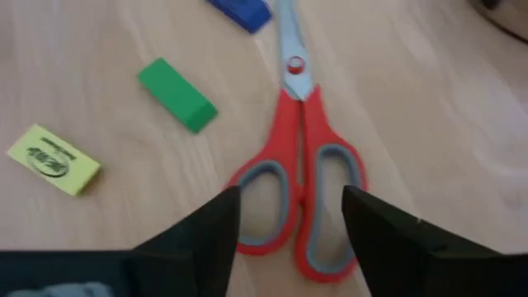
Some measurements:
Operator question: how far should I jog the arm left/right and up/down to center on the yellow eraser at (41, 151)?
Left 12.5 cm, up 0.7 cm.
how far should the hand go to the side and up or down to be in front of the green eraser at (187, 104)
Left 5.4 cm, up 2.7 cm.
What's the distance between the gripper's fingertips and the red-handled scissors?
Approx. 6.2 cm.
Question for the scene: gripper goes 10 cm ahead in its facing direction — is the green eraser at (187, 104) still beyond it?
No.
Along the tool's pointing axis, how far past the tip is the yellow eraser at (41, 151)?
Approx. 3.0 cm.
Is the blue eraser at (253, 13) positioned to the left or right of the gripper in this frame?
Left.
